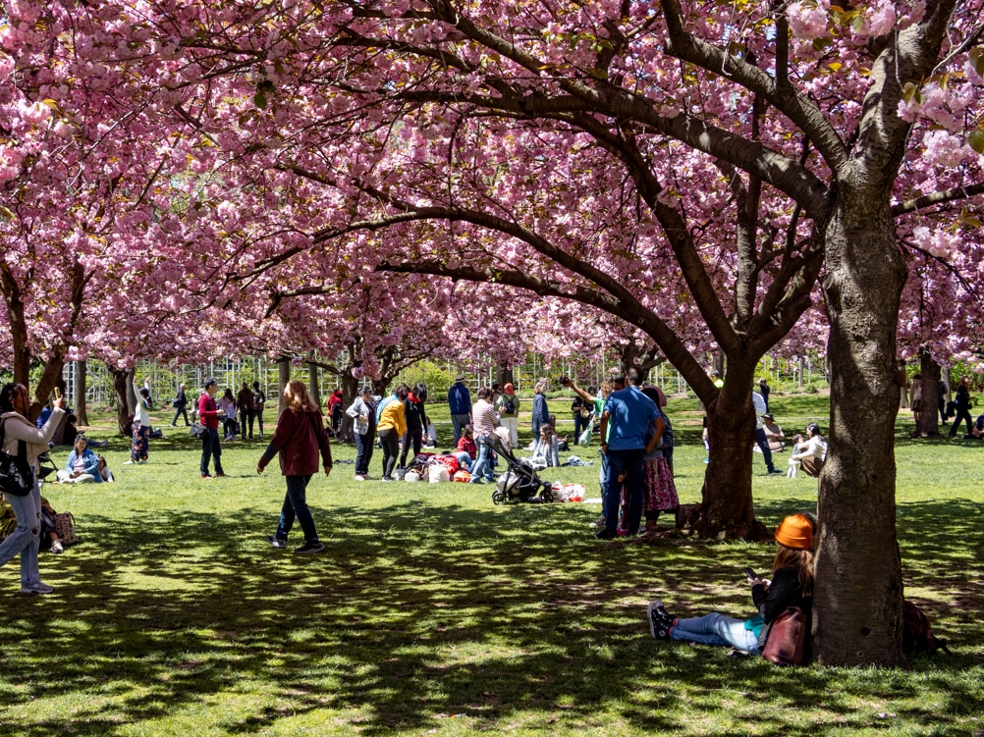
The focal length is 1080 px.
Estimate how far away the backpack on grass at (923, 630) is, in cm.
639.1
